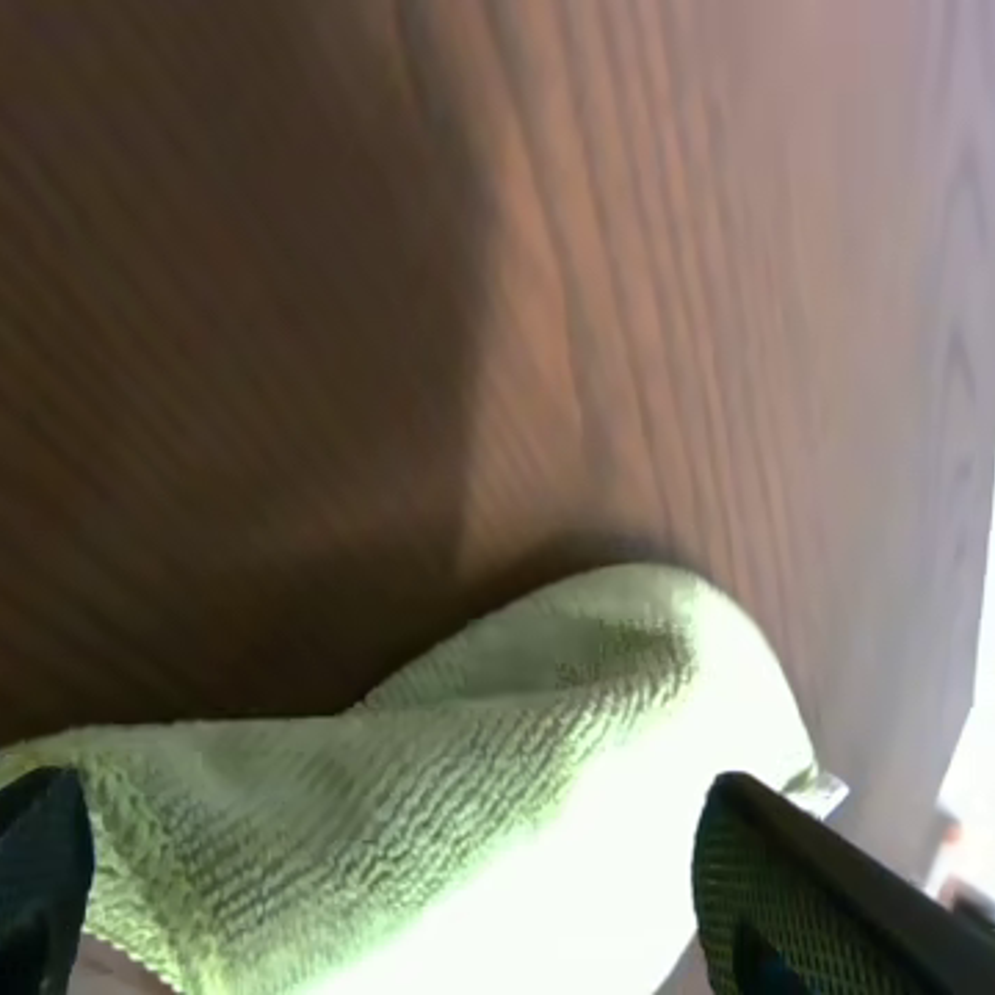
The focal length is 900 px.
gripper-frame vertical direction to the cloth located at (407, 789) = down
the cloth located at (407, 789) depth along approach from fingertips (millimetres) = 31
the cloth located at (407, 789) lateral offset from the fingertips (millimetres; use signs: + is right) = 4
